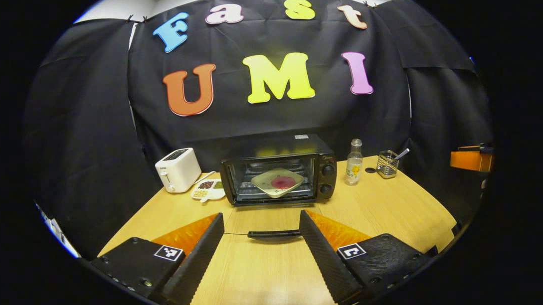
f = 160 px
[request] Estimate the camera's range to the dark door handle located at <274, 234>. Answer in centimeters. No need to be exact.
[reply] Relative to the camera, the dark door handle located at <274, 234> sits at a depth of 32 cm.
[request] closer to camera: the wooden desk located at <384, 208> or the white toaster located at <177, 169>?
[reply] For the wooden desk located at <384, 208> versus the white toaster located at <177, 169>, closer to the camera is the wooden desk.
[request] Distance of the pale square plate located at <277, 182> relative to the wooden desk located at <384, 208>, in centimeters? No need to be exact.
[reply] The pale square plate located at <277, 182> lies at a distance from the wooden desk located at <384, 208> of about 36 cm.
[request] So how far away from us is the pale square plate located at <277, 182> in this picture, in centimeters? No need to be exact.
[reply] The range from the camera to the pale square plate located at <277, 182> is 50 cm.
[request] Which one is closer up, pixel <340, 122> or the small dark cap located at <370, 170>?
[reply] Measured from the camera, the closer of pixel <340, 122> and the small dark cap located at <370, 170> is the small dark cap located at <370, 170>.
[request] How far does pixel <154, 70> lie from the point of view of this shot, in centimeters? No need to be exact.
[reply] Relative to the camera, pixel <154, 70> sits at a depth of 57 cm.
[request] Quick one: depth of pixel <304, 149>, in centimeters? No need to be exact.
[reply] From the viewpoint of this photo, pixel <304, 149> is 44 cm away.
